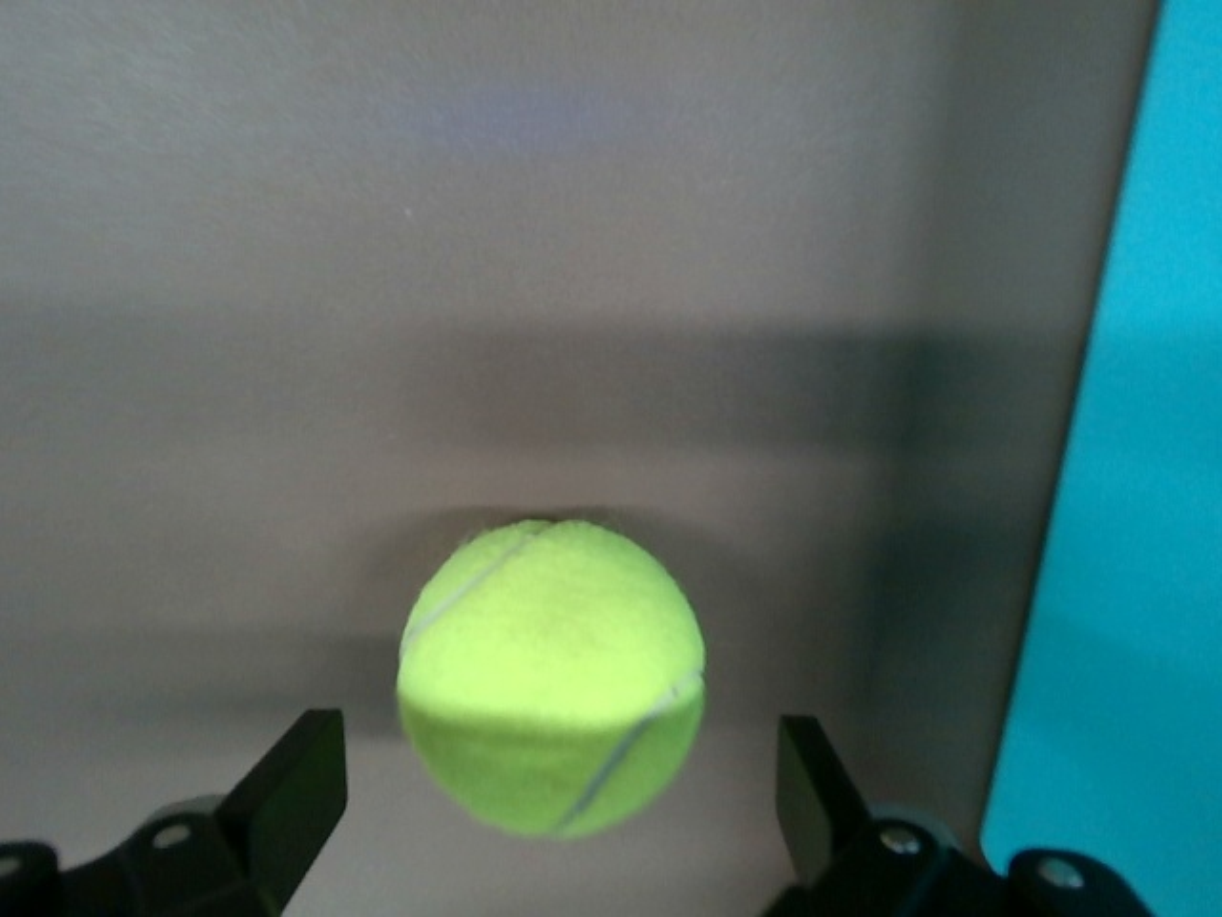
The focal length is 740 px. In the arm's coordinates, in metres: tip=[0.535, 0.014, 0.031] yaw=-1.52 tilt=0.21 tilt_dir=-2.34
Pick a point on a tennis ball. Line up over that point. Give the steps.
Tennis ball: pixel (554, 675)
Spot straight below the gripper: (566, 730)
Gap right in the picture ≈ -0.003 m
Gap up in the picture ≈ 0.021 m
Picture right, in the arm's axes = (cos(yaw), sin(yaw)) = (cos(-1.52), sin(-1.52)) = (0.051, -0.999)
Picture up, in the arm's axes = (-sin(yaw), cos(yaw)) = (0.999, 0.051)
Move = gap right · picture right + gap up · picture up = -0.003 · (0.051, -0.999) + 0.021 · (0.999, 0.051) = (0.021, 0.004) m
Goal = tip + move = (0.535, 0.014) + (0.021, 0.004) = (0.556, 0.018) m
Distance to move = √(0.021² + 0.004²) = 0.021 m
Lined up already (within 0.02 m)? 0.021 ≥ 0.02, so no
